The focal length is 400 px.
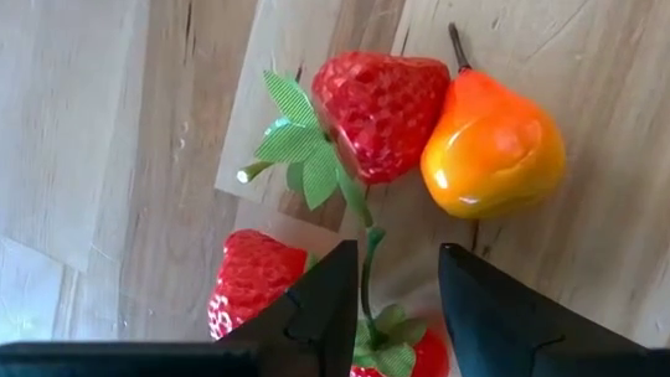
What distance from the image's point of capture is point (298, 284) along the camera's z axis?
79 mm

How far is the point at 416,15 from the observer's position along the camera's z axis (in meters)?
0.107

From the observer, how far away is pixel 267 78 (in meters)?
0.117

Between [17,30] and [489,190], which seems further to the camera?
[17,30]

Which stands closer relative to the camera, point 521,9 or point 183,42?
point 521,9

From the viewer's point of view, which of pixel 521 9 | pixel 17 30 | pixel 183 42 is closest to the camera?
pixel 521 9

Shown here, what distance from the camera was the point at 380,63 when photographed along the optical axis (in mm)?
86

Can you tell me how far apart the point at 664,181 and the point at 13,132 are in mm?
213

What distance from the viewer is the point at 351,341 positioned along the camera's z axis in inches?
3.82

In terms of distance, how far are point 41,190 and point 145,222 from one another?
49 millimetres

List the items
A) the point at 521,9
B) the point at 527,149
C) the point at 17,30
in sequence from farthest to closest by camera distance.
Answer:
the point at 17,30 → the point at 521,9 → the point at 527,149

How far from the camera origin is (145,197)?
0.462 feet

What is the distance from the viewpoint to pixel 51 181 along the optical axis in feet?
0.508

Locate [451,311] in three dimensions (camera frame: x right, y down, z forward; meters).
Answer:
(0.027, 0.028, 0.090)

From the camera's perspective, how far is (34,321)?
162mm

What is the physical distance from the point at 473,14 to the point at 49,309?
18.2 cm

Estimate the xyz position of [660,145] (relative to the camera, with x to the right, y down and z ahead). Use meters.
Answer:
(0.077, -0.010, 0.090)

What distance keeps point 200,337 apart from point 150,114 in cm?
7.7

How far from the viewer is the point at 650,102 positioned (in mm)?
90

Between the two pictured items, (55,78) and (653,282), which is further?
(55,78)

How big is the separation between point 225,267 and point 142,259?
0.166 ft

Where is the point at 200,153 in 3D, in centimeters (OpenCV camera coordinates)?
(-4.3, -1.1, 13.2)

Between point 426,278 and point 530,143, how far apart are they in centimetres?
5.0
